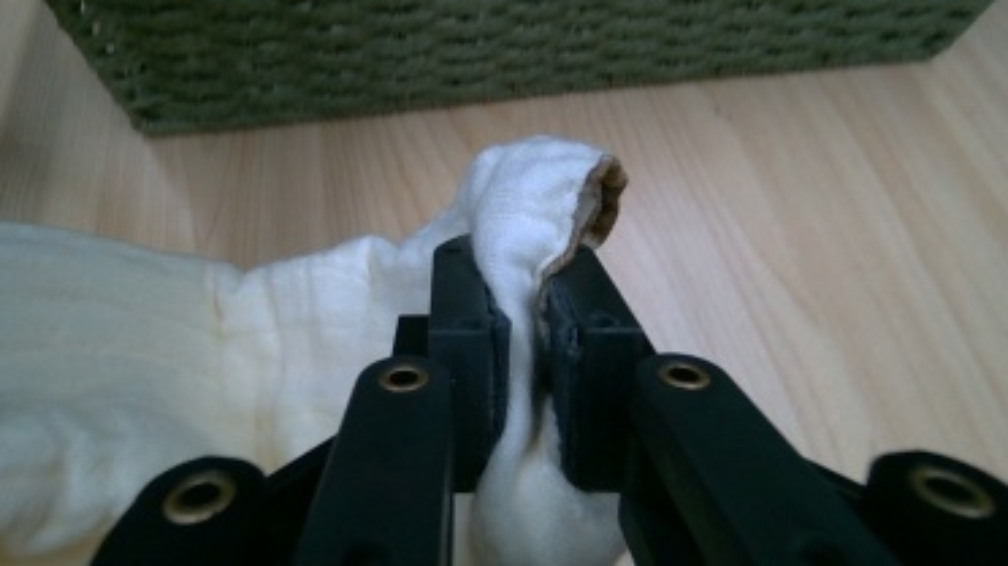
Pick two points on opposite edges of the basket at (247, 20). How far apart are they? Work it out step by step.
Actual size: about 37.5 cm
Opposite edges: (63, 24), (968, 24)
Size in pixels = 968 - 63 = 905 px
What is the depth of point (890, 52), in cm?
27.8
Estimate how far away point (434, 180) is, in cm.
24.7
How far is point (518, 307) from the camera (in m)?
0.085
